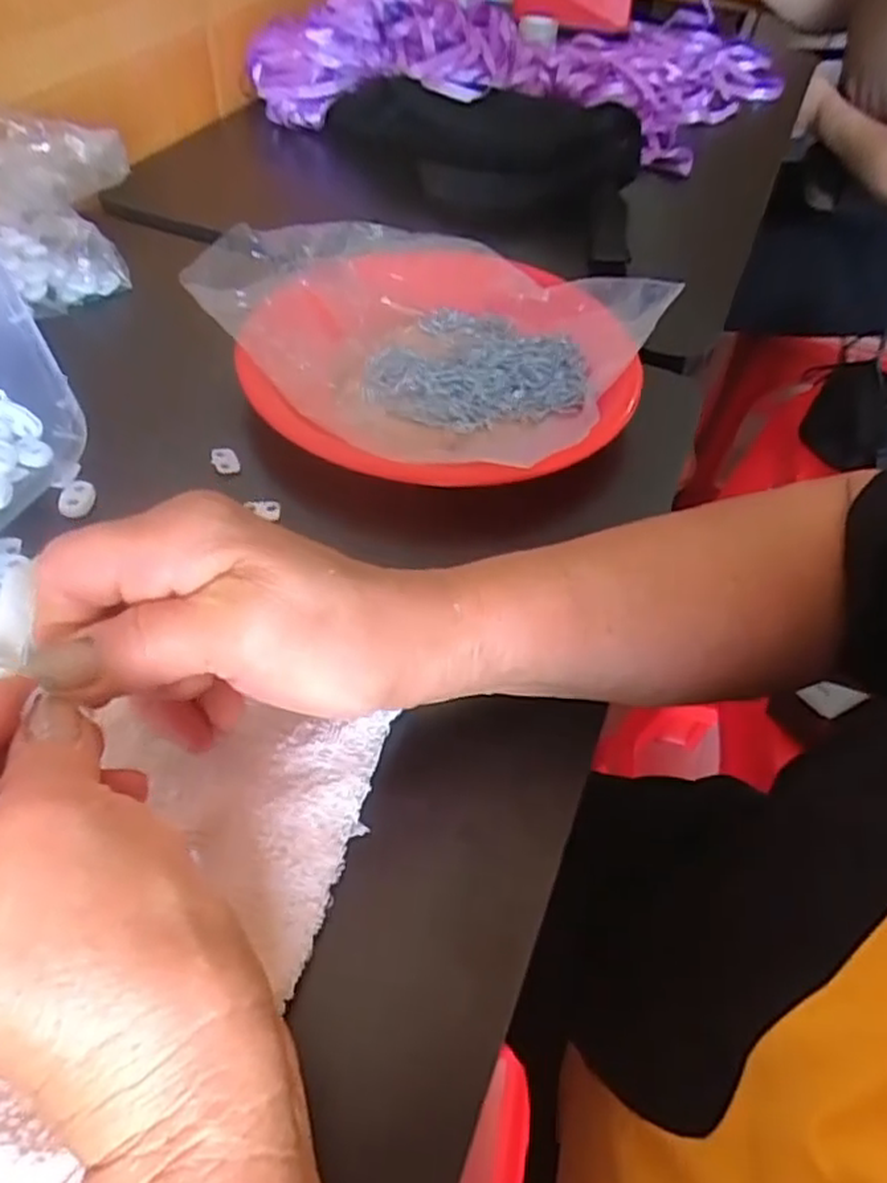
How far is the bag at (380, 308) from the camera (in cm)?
46.4
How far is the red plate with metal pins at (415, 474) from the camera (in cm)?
44.2
